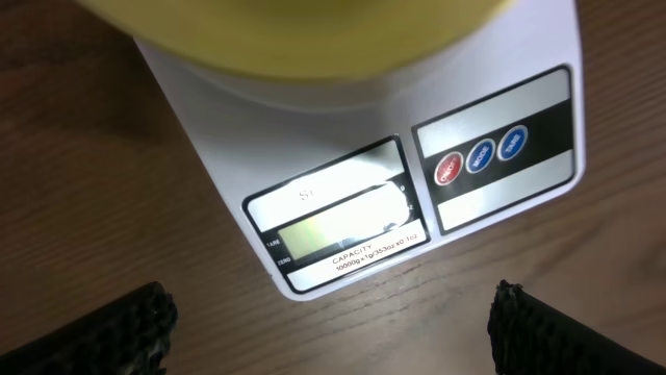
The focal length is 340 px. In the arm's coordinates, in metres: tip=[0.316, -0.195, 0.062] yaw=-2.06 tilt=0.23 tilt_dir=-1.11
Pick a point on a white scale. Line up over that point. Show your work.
White scale: at (359, 185)
Where the gripper would land: (316, 234)
Gap right in the image ≈ 0.018 m
Gap up in the image ≈ 0.022 m
Image right, in the arm's axes = (cos(yaw), sin(yaw)) = (cos(-2.06), sin(-2.06)) = (-0.470, -0.883)
Image up, in the arm's axes = (-sin(yaw), cos(yaw)) = (0.883, -0.470)
Move = gap right · image right + gap up · image up = 0.018 · (-0.470, -0.883) + 0.022 · (0.883, -0.470) = (0.011, -0.026) m
Goal = tip + move = (0.316, -0.195) + (0.011, -0.026) = (0.327, -0.221) m
Distance to move = √(0.011² + (-0.026)²) = 0.028 m
Lined up before the move (within 0.02 m)? 0.028 ≥ 0.02, so no
